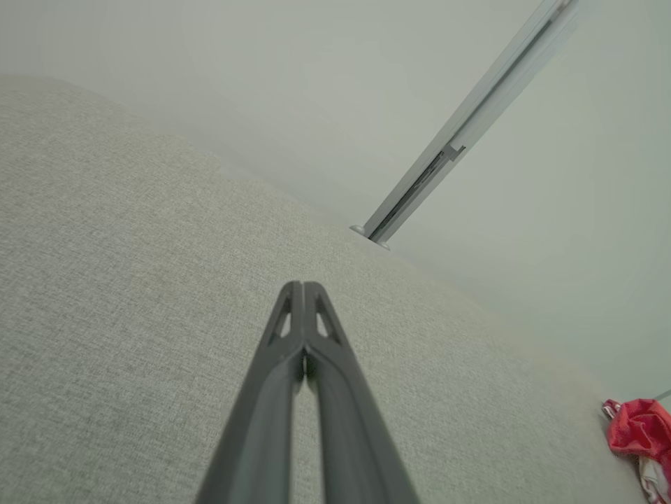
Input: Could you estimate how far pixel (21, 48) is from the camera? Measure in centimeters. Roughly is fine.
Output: About 63 centimeters
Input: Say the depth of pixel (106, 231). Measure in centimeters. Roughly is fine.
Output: About 23 centimeters
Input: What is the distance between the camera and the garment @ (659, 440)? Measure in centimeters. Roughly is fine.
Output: About 40 centimeters
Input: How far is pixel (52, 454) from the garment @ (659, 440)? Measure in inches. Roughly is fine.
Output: About 23 inches
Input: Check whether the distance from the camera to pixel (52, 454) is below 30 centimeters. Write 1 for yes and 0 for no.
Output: 1
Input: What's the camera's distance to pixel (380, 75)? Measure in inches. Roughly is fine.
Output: About 26 inches
